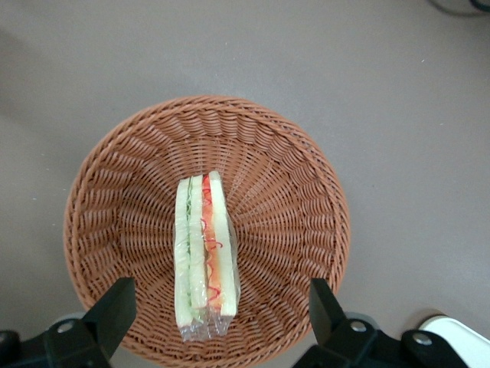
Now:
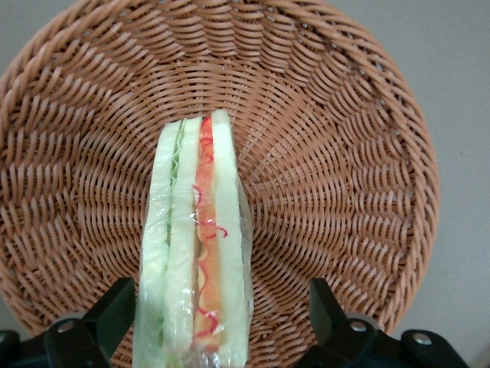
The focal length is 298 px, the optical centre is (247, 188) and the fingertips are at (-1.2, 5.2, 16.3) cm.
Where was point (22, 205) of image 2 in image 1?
[89, 237]
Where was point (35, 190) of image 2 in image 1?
[97, 226]
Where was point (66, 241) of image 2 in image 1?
[113, 260]
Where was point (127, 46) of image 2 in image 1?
[156, 135]
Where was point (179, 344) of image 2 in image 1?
[200, 305]
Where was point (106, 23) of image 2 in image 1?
[145, 127]
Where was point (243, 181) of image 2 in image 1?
[230, 213]
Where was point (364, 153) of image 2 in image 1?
[306, 191]
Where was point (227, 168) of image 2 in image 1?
[220, 207]
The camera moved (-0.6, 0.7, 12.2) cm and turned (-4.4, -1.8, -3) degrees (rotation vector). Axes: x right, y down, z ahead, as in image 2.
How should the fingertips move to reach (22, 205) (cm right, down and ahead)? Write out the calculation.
In image 1: (89, 237)
Lens distortion: small
Without the rotation = (89, 237) rotated by (4.4, 1.8, 3) degrees = (100, 205)
Parallax in x = 100 - 22 = 78 px
Pixels from centre = 100 - 247 = -147 px
Depth = (focal length · move right - pixels from centre · move ahead) / parallax = (298 · (-0.6) - (-147) · 12.2) / 78 = (-178.8 - (-1793.4)) / 78 = 1614.6 / 78 = 20.7 cm
Right of the camera = (x - centre x) · depth / focal length = (22 - 247) · 20.7 / 298 = -15.6 cm
Down from the camera = (y - centre y) · depth / focal length = (205 - 188) · 20.7 / 298 = 1.2 cm
Offset = (right, down, depth) - fingertips = (-15.6, 1.2, 20.7) - (-1.2, 5.2, 16.3) = (-14.4, -4.0, 4.4) cm
Would the fingertips close on that exact spot? no
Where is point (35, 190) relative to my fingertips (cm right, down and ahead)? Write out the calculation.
In image 1: (97, 226)
Lens distortion: small
Without the rotation = (97, 226) rotated by (4.4, 1.8, 3) degrees = (108, 195)
Parallax in x = 108 - 35 = 73 px
Pixels from centre = 108 - 247 = -139 px
Depth = (focal length · move right - pixels from centre · move ahead) / parallax = (298 · (-0.6) - (-139) · 12.2) / 73 = (-178.8 - (-1695.8)) / 73 = 1517 / 73 = 20.8 cm
Right of the camera = (x - centre x) · depth / focal length = (35 - 247) · 20.8 / 298 = -14.8 cm
Down from the camera = (y - centre y) · depth / focal length = (190 - 188) · 20.8 / 298 = 0.1 cm
Offset = (right, down, depth) - fingertips = (-14.8, 0.1, 20.8) - (-1.2, 5.2, 16.3) = (-13.6, -5.1, 4.5) cm
Would the fingertips close on that exact spot? no
